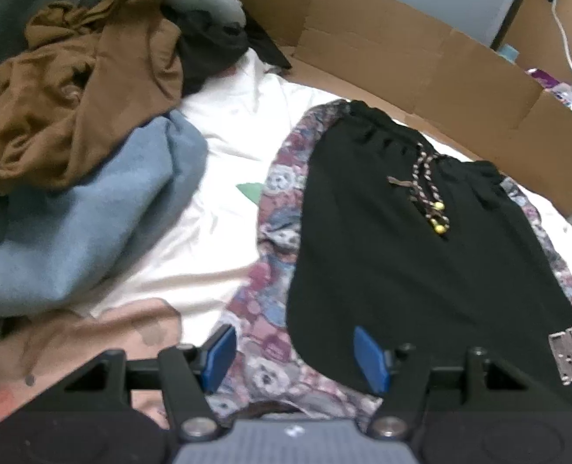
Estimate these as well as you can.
> Point [358, 26] — depth?
A) 55 centimetres
B) 526 centimetres
C) 248 centimetres
D) 117 centimetres
A) 55 centimetres
> Can you tell how far point [345, 48] is from the camera?
A) 60 centimetres
B) 30 centimetres
A) 60 centimetres
> Roughly how far is point [345, 48] from point [190, 206] in the actual scene?
A) 51 centimetres
B) 210 centimetres
C) 104 centimetres
D) 25 centimetres
A) 51 centimetres
> Determine whether point [366, 77] or point [190, 206] is closer to the camera.
A) point [190, 206]
B) point [366, 77]
A) point [190, 206]
> Estimate the distance from the camera to point [403, 93].
A) 60 centimetres
B) 96 centimetres
C) 37 centimetres
D) 154 centimetres
A) 60 centimetres
> How far from the camera would you say point [189, 392] is?
A) 4 centimetres
B) 7 centimetres
C) 2 centimetres
B) 7 centimetres
> How far is point [370, 233] from me, looking through this camera?
A) 63 centimetres
B) 34 centimetres
B) 34 centimetres
